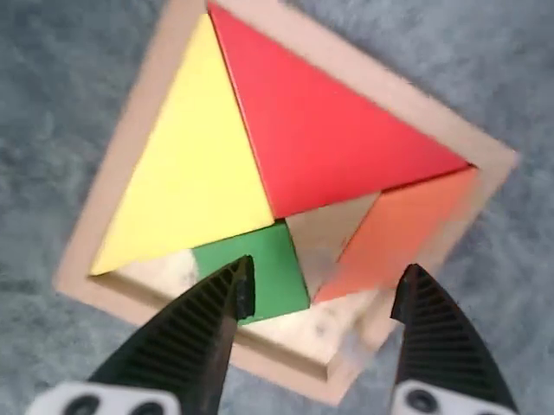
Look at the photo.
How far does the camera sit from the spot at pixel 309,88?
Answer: The camera is 4.8 inches from the spot at pixel 309,88.
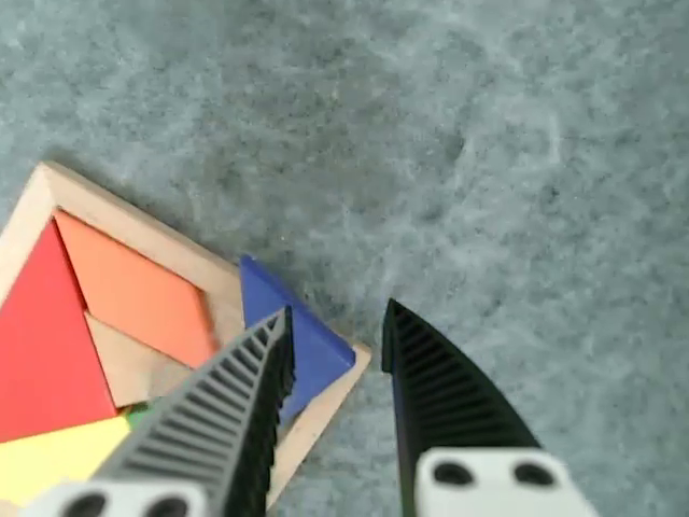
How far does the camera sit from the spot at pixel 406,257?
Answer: The camera is 6.5 inches from the spot at pixel 406,257.
